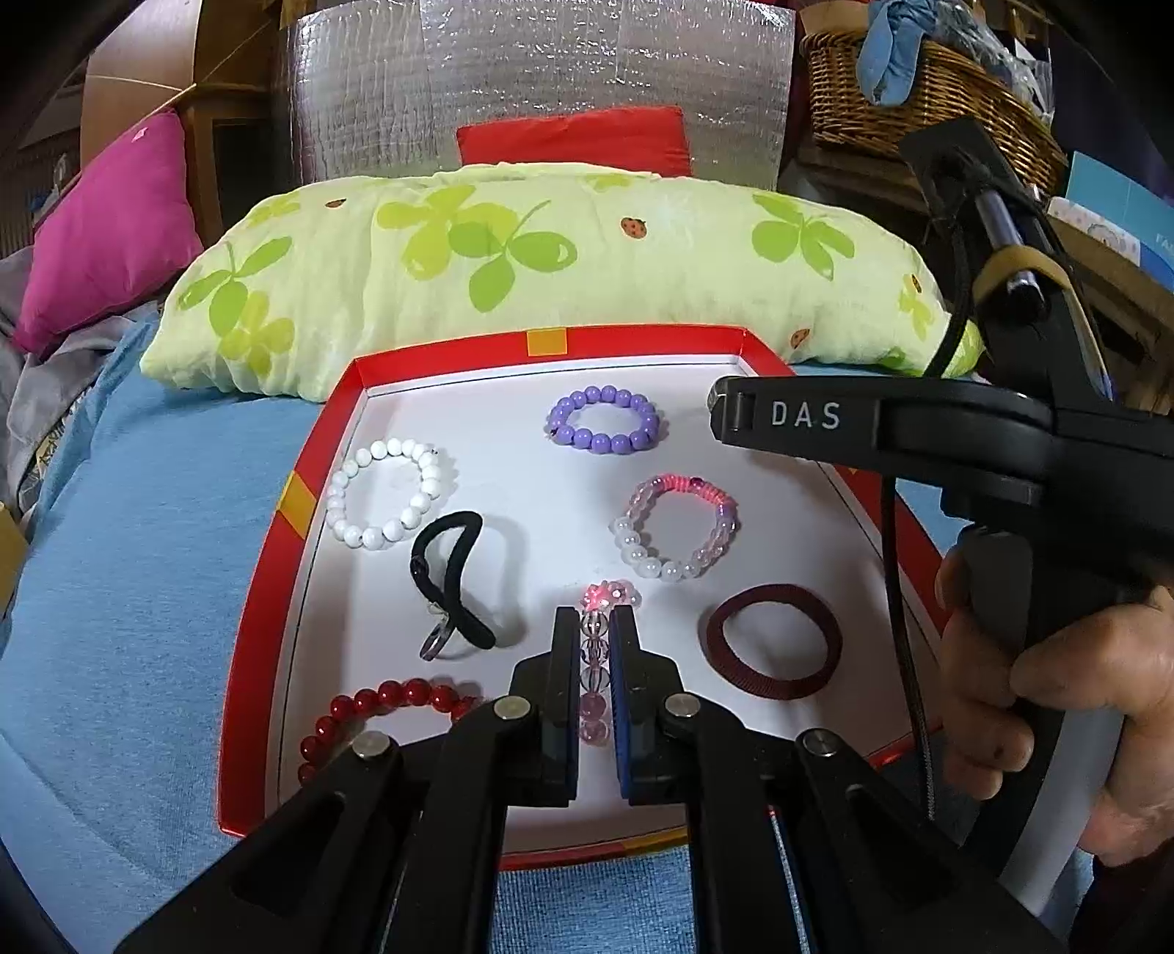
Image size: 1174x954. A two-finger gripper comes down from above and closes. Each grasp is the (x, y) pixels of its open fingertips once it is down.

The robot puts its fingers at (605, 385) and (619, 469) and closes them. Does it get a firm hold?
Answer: Yes

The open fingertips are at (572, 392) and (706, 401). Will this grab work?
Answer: No

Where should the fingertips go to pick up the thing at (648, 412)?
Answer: [[531, 419], [677, 426]]

